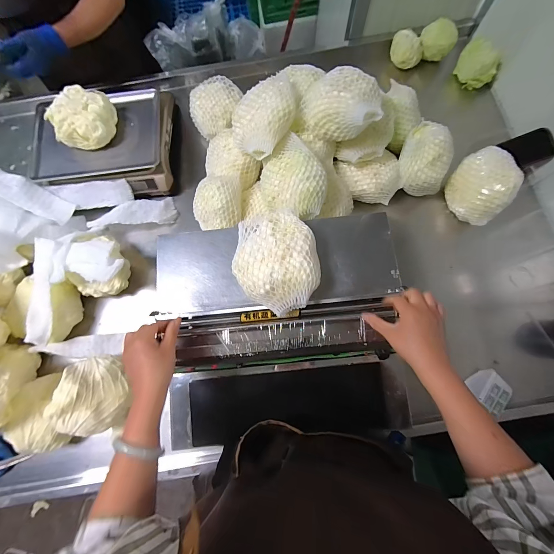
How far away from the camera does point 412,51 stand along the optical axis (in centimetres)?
78.1

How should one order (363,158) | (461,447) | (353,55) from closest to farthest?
(461,447)
(363,158)
(353,55)

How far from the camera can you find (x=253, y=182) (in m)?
0.715

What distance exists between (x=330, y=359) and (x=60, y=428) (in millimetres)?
559

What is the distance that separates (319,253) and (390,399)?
0.329m

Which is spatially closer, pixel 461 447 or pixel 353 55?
pixel 461 447

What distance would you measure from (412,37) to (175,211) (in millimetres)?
819

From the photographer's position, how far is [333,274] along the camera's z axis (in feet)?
1.816

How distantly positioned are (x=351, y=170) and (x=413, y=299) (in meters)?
0.402

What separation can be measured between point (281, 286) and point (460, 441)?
0.326m

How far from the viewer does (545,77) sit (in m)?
0.679

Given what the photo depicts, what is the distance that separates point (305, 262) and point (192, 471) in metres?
0.526

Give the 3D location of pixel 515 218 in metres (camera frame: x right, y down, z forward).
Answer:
(0.658, -0.162, 0.757)

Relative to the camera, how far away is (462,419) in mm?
359

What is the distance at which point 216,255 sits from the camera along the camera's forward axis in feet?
1.884

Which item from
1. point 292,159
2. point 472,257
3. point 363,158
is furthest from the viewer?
point 472,257

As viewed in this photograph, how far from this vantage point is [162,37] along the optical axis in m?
1.327

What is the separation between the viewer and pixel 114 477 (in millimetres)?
353

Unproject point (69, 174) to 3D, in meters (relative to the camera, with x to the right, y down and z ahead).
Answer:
(-0.539, -0.267, 0.714)

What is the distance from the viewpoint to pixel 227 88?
743 mm

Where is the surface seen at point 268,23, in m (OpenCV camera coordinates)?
(-0.036, -1.060, 1.150)

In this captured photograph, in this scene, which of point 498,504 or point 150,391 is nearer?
point 498,504

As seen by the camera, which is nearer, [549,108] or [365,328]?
[365,328]
